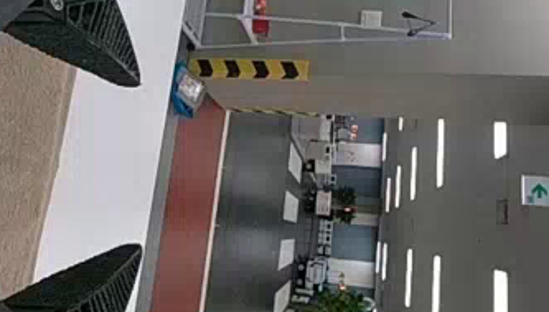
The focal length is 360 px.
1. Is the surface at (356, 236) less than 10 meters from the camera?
no
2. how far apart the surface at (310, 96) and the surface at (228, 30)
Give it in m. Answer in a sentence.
The straight-line distance between the surface at (310, 96) and the surface at (228, 30) is 0.7 meters.
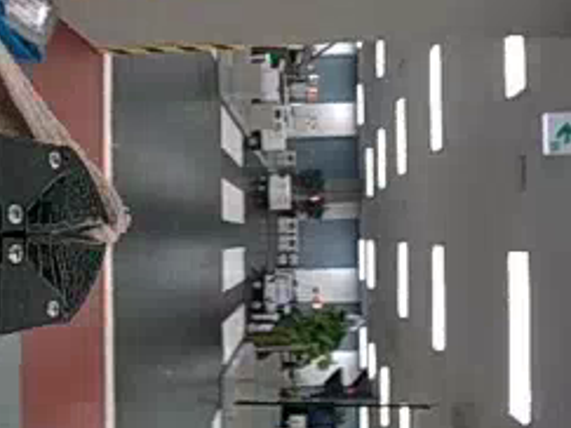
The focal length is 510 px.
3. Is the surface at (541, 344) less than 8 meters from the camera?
yes
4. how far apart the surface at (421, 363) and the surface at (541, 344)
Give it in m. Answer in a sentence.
The straight-line distance between the surface at (421, 363) and the surface at (541, 344) is 4.0 meters.
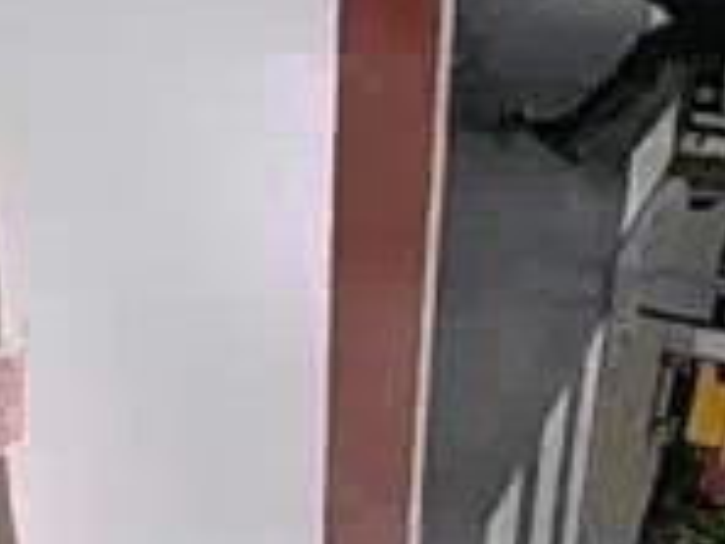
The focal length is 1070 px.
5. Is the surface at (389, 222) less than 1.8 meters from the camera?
no
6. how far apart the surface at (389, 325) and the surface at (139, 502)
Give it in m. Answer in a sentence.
The straight-line distance between the surface at (389, 325) and the surface at (139, 502) is 2.7 meters.
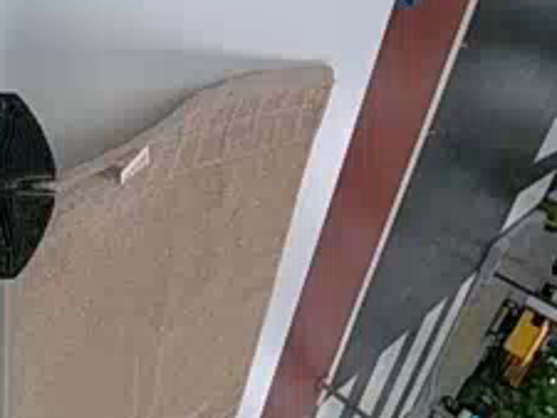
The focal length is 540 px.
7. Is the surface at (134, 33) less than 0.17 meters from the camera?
no
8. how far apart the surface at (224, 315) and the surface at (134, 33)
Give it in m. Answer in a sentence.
The straight-line distance between the surface at (224, 315) and the surface at (134, 33) is 0.3 meters.
